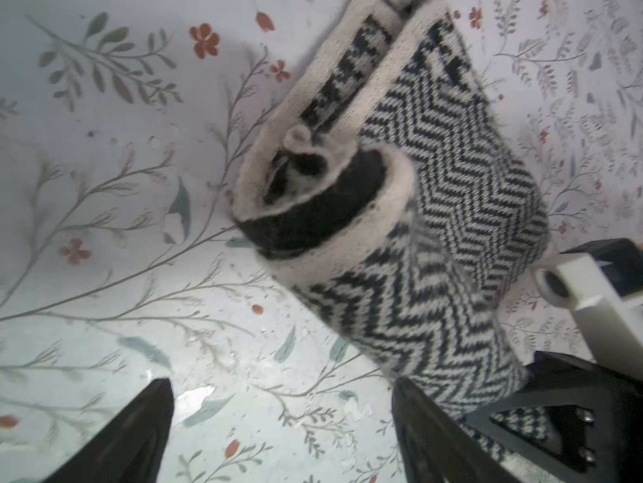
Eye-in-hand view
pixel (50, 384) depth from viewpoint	115 mm.
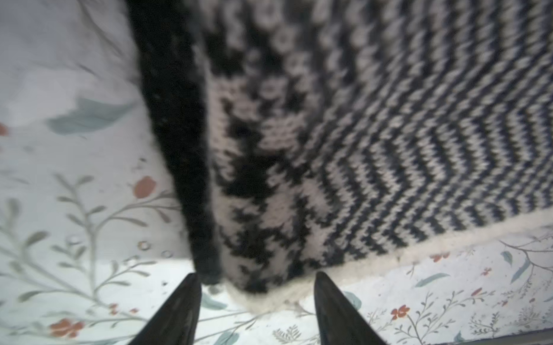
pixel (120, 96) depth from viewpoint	66 mm.
